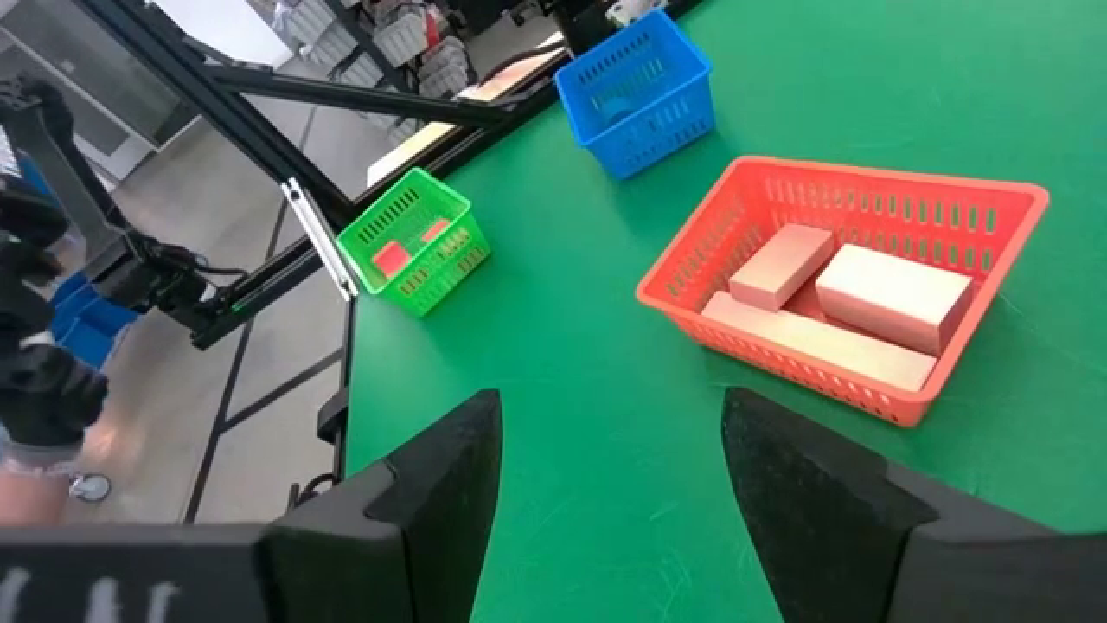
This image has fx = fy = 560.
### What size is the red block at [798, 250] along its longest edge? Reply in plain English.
I'd say 60 millimetres.

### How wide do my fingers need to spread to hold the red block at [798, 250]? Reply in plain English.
It's about 31 millimetres across.

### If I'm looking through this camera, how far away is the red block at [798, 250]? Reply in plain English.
It's about 311 millimetres away.

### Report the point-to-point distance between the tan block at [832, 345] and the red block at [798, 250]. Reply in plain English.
~62 millimetres

